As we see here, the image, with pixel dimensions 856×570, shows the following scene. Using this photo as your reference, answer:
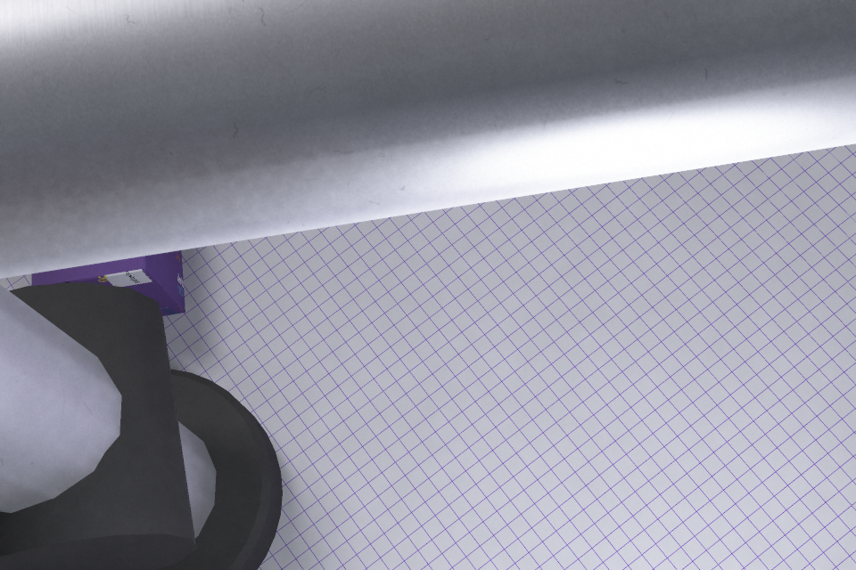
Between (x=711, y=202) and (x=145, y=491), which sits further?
(x=711, y=202)

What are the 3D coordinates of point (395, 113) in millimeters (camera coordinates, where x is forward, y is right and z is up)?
(279, -7, 38)

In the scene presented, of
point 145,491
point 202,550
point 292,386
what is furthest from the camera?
point 292,386

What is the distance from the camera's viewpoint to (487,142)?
286mm

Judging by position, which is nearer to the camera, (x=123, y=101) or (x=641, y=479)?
(x=123, y=101)

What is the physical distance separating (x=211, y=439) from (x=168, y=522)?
0.147 m

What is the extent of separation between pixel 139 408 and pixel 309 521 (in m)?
0.177

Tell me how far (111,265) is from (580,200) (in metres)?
0.270

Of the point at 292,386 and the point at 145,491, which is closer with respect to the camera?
the point at 145,491

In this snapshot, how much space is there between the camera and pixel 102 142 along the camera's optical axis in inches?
10.79

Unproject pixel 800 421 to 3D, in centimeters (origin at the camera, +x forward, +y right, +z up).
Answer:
(68.3, 20.0, -7.4)

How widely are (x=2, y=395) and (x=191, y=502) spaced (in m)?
0.213

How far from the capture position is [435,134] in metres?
0.283

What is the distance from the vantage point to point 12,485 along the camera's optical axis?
0.483 meters

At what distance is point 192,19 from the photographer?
10.67 inches

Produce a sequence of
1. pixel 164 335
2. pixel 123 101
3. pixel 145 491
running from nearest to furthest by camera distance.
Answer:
pixel 123 101 < pixel 145 491 < pixel 164 335

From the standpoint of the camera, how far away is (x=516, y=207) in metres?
0.746

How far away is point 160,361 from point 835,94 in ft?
1.197

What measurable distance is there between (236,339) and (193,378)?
0.050 meters

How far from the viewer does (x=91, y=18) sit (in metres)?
0.271

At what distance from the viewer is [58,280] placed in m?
0.684

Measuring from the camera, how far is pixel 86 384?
505 mm

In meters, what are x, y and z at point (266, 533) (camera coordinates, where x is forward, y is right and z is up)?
(0.674, -0.086, -0.132)
